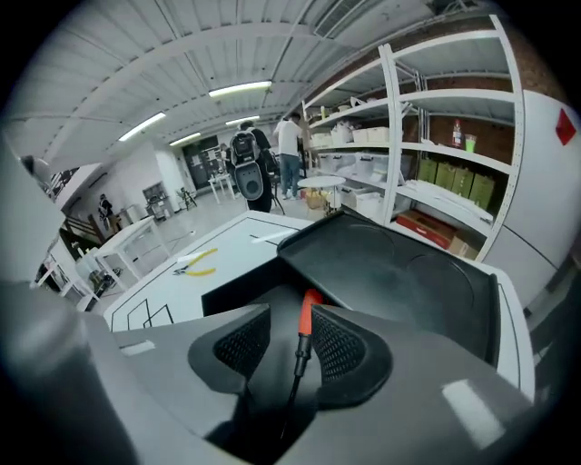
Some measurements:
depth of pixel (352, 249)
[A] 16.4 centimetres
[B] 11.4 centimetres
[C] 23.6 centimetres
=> A
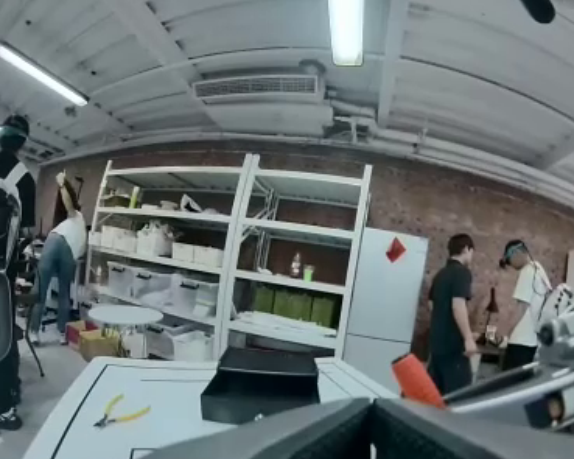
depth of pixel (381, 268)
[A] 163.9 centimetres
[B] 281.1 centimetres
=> A
